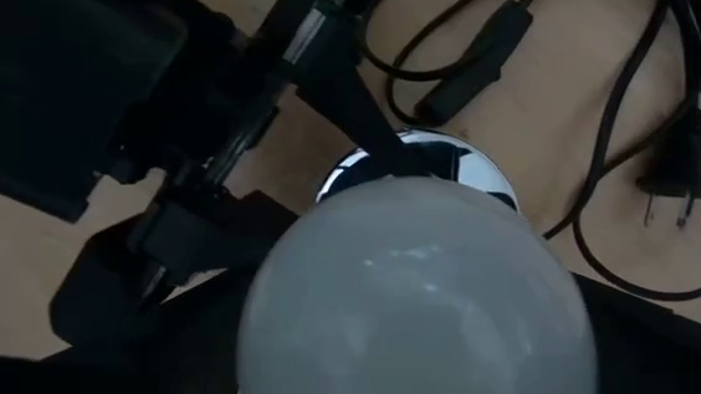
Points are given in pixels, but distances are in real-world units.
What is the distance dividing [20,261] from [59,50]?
22.1 cm

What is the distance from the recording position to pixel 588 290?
0.083 metres

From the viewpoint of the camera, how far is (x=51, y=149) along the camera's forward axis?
7.7cm

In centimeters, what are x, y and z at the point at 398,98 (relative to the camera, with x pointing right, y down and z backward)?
(2.3, -4.8, -19.8)

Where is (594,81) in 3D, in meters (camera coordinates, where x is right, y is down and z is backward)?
(0.113, -0.054, -0.185)

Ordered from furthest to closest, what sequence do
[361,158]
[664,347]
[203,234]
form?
1. [361,158]
2. [203,234]
3. [664,347]

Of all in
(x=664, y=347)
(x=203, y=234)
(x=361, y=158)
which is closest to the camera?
(x=664, y=347)

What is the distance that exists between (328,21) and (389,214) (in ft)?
0.235

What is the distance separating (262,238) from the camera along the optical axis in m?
0.139

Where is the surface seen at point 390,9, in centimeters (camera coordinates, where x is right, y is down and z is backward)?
(2.0, -9.1, -19.6)

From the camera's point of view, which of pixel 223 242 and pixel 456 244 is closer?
pixel 456 244

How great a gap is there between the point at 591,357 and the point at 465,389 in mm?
26

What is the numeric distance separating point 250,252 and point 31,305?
0.181 m

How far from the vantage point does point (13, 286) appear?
0.769 ft

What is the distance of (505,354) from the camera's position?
0.064 meters

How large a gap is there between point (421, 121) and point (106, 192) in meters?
0.173

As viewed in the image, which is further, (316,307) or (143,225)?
(143,225)

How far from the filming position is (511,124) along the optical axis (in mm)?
192

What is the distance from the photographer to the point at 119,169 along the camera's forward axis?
0.401ft

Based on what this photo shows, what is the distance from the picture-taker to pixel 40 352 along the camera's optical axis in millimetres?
234

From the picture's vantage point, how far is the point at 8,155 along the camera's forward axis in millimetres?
76

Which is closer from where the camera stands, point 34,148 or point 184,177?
point 34,148

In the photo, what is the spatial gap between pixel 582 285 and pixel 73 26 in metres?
0.110
